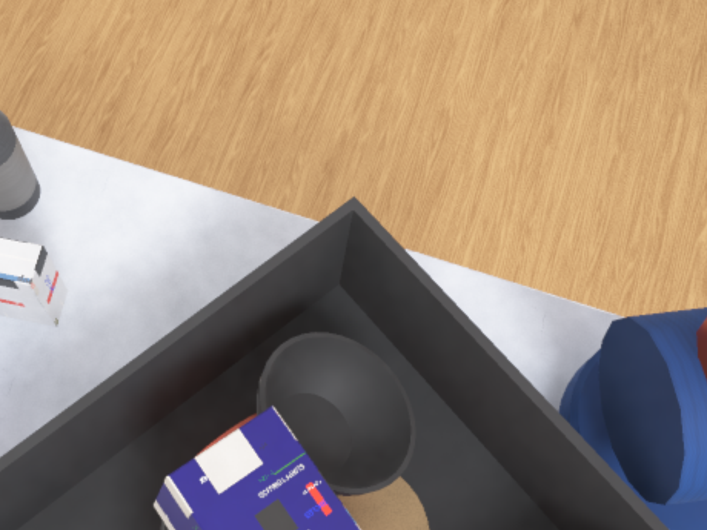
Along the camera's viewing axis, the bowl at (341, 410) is 22.1 inches out.
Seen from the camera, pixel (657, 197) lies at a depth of 69.1 inches.
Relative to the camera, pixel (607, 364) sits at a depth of 21.8 inches.
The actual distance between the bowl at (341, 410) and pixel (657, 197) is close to 52.2 inches.
